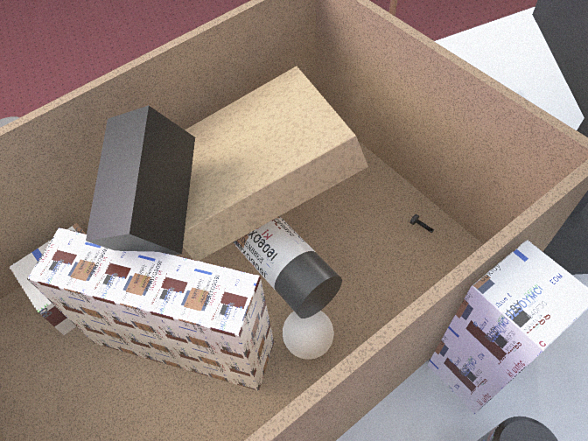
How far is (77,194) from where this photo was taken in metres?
0.606

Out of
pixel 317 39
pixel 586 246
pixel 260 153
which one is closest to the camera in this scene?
pixel 260 153

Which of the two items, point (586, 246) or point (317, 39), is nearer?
point (586, 246)

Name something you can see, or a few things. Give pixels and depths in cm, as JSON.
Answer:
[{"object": "ball", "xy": [308, 335], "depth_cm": 53.9}, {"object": "bottle", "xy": [290, 267], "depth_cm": 52.2}, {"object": "box", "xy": [160, 307], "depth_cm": 43.7}]

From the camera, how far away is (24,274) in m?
0.575

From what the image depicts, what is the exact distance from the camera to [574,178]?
436 millimetres

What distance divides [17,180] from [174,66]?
21.2 centimetres

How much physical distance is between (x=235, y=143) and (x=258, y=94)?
0.086 meters

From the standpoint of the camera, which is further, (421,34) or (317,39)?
(317,39)

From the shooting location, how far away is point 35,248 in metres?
0.618

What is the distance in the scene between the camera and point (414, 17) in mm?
2336

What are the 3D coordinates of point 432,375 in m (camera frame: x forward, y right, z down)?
(0.567, 0.153, 0.172)

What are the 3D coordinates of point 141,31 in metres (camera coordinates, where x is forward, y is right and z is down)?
(2.375, -0.719, -0.886)

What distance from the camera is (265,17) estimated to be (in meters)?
0.615

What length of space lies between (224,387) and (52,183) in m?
0.302

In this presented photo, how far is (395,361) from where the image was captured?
1.447 ft

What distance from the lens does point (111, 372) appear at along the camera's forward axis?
579mm

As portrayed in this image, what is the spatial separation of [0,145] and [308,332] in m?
0.366
